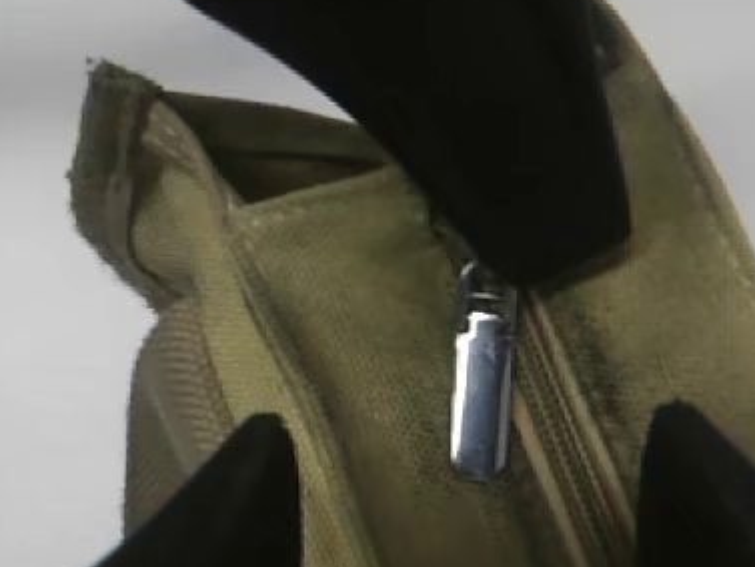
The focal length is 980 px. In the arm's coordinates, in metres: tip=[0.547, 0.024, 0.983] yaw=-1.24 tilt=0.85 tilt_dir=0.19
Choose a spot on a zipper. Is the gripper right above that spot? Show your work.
Zipper: pixel (569, 425)
Where the gripper would land: (450, 521)
Offset right in the picture ≈ 0.016 m
Offset up in the picture ≈ 0.013 m
Picture right, in the arm's axes = (cos(yaw), sin(yaw)) = (cos(-1.24), sin(-1.24)) = (0.325, -0.946)
Picture up, in the arm's axes = (-sin(yaw), cos(yaw)) = (0.946, 0.325)
Move = offset right × picture right + offset up × picture up = 0.016 × (0.325, -0.946) + 0.013 × (0.946, 0.325) = (0.017, -0.011) m
New position = tip + move = (0.547, 0.024) + (0.017, -0.011) = (0.564, 0.013) m
Distance to move = √(0.017² + (-0.011)²) = 0.02025 m
Lined up (within 0.02 m)? 0.02025 ≥ 0.02, so no
